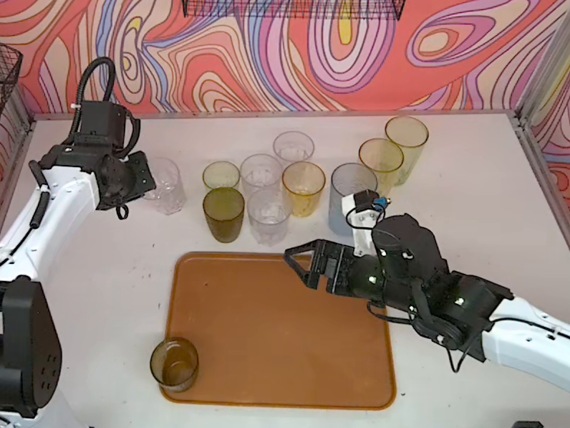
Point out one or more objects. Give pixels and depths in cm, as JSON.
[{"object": "clear glass back", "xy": [291, 146], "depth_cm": 112.5}, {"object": "pale green glass", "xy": [216, 175], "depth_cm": 103.8}]
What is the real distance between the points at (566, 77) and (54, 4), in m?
1.078
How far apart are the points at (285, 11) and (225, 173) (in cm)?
35.4
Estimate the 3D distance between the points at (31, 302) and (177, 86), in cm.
81.6
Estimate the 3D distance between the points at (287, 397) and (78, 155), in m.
0.505
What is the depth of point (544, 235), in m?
1.034
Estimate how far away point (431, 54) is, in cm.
115.3
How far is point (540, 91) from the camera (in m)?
1.200
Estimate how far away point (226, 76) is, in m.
1.193
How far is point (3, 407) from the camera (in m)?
0.480
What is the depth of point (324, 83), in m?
1.217
